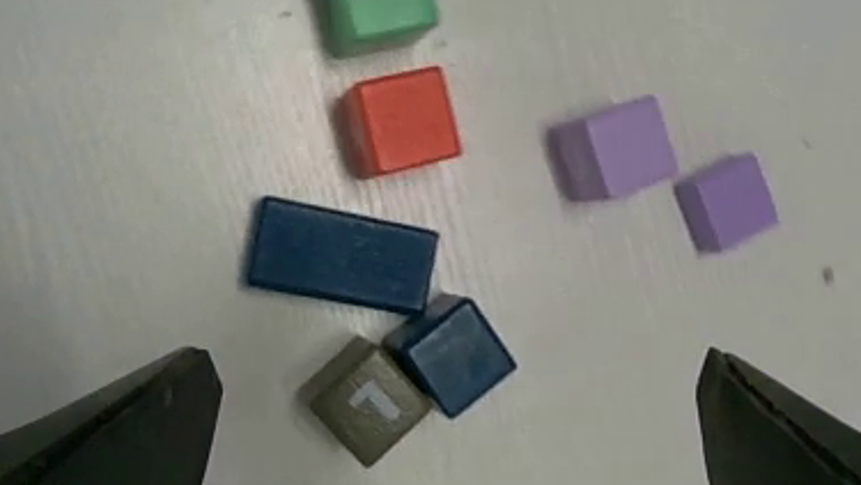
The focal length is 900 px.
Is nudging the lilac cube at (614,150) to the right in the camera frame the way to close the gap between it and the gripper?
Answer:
No
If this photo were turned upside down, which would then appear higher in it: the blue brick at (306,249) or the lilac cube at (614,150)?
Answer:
The blue brick
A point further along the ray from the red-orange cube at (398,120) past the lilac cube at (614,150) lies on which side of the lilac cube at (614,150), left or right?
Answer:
Right
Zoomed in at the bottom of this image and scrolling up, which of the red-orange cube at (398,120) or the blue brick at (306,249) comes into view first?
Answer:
The blue brick
